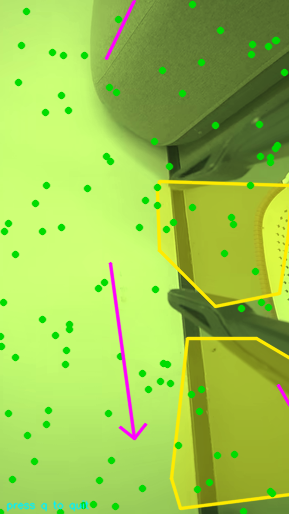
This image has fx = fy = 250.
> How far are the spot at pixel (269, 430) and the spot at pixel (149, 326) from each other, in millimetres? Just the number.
283
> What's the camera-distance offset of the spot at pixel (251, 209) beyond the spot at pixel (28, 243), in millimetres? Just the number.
104
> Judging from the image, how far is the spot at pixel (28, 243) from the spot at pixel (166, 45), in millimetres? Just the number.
404
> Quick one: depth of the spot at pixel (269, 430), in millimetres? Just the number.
434
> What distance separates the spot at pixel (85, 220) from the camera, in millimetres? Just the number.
489
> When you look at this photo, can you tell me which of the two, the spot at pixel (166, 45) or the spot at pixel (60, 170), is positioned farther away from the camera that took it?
spot at pixel (60, 170)
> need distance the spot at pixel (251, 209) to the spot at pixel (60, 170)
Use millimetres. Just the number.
403
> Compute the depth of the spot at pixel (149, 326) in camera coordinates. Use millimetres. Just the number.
515
